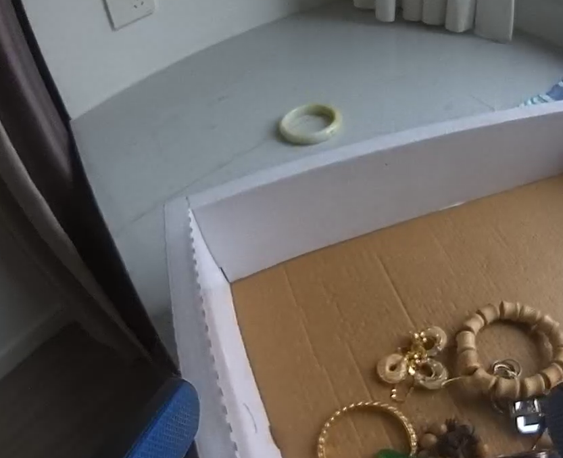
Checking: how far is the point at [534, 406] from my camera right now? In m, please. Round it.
around 0.21 meters
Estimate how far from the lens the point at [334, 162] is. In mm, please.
around 284 millimeters
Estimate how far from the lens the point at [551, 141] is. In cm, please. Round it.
around 32 centimeters
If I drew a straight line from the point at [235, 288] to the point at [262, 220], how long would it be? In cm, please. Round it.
around 7 centimeters
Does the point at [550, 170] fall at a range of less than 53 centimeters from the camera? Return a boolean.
true
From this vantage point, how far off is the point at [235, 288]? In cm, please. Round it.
around 34 centimeters
